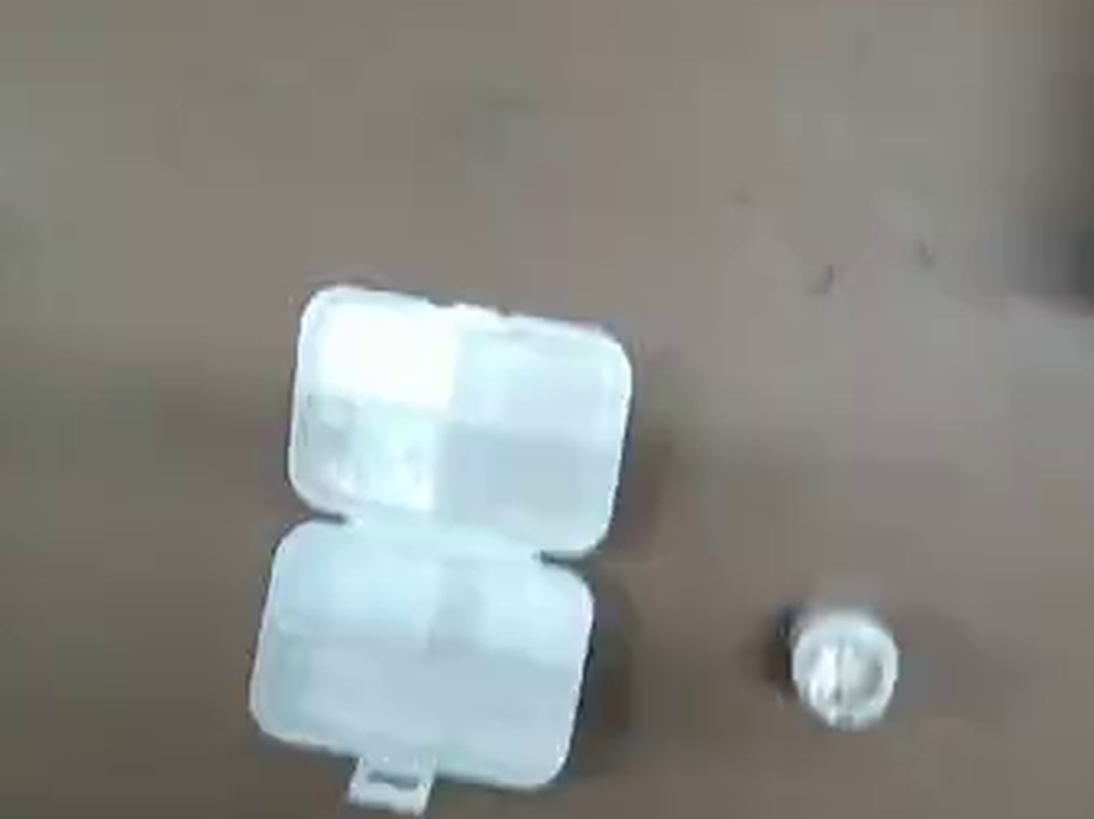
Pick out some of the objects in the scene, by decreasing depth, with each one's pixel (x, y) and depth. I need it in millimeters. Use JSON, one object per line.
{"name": "white plastic bin", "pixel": [422, 632], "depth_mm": 426}
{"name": "small white cylinder", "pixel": [843, 658], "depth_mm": 390}

